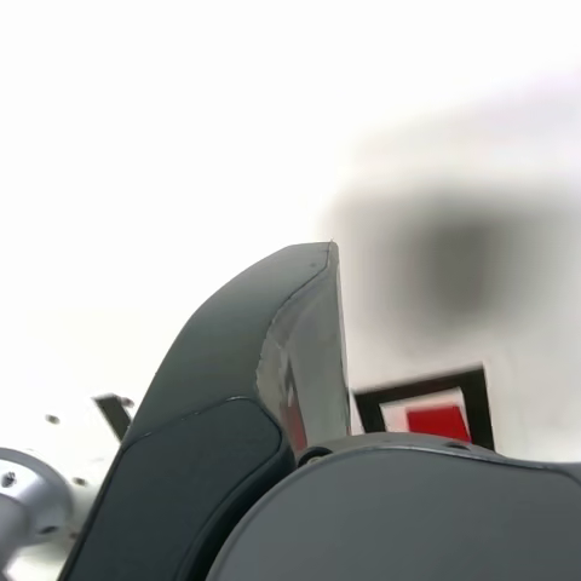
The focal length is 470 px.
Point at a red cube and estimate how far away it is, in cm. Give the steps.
Location: (437, 421)
Opposite edges: (408, 424), (464, 424)
Apparent span = 464 − 408 = 56 px
Real span ≈ 4.3 cm
Depth = focal length × real span ÷ apparent span = 470 × 4.3 ÷ 56 = 36.1 cm
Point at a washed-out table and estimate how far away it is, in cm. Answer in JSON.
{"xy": [131, 182], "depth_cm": 28.5}
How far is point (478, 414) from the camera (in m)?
0.358
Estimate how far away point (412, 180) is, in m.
0.283
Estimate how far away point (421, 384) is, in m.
0.347
